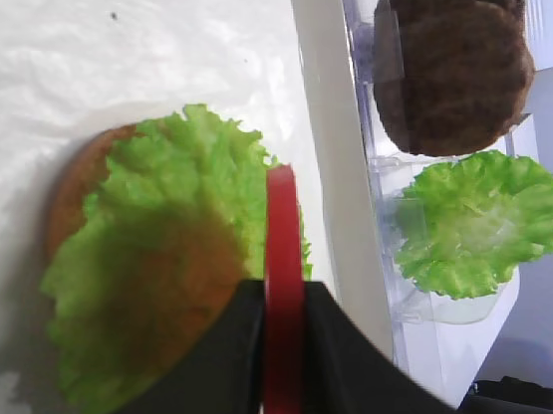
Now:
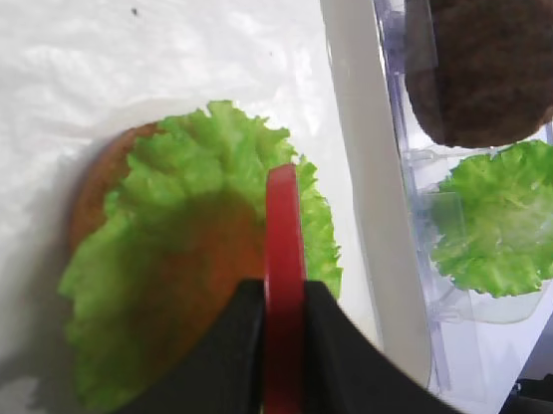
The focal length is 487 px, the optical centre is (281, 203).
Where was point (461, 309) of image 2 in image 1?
[422, 310]
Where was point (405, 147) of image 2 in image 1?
[372, 154]
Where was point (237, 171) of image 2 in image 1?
[212, 172]
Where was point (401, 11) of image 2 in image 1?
[370, 23]
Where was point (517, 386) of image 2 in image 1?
[474, 386]
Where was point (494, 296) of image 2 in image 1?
[453, 298]
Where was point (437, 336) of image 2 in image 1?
[400, 336]
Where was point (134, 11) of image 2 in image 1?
[113, 16]
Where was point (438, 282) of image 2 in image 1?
[401, 284]
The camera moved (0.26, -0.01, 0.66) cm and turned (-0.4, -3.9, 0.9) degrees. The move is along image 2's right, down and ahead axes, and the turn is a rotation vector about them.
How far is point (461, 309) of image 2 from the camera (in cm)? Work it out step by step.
Same point in image 1: (422, 310)
Lens distortion: small
Corrected for the turn = (422, 310) rotated by (0.4, 3.9, -0.9) degrees = (460, 306)
Shift in y = 306 - 309 = -3 px, too small to triangulate
Estimated depth ≈ 31.6 cm
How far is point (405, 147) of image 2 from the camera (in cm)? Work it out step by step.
Same point in image 1: (372, 154)
Lens distortion: small
Corrected for the turn = (372, 154) rotated by (0.4, 3.9, -0.9) degrees = (406, 148)
Shift in x = 406 - 405 = 1 px, too small to triangulate
Estimated depth ≈ 30.5 cm
